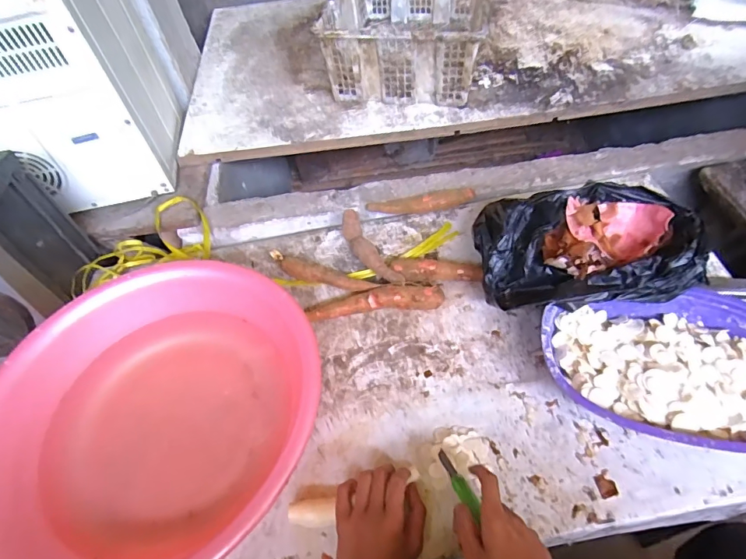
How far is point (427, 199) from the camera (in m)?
0.801
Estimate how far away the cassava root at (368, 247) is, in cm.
75.6
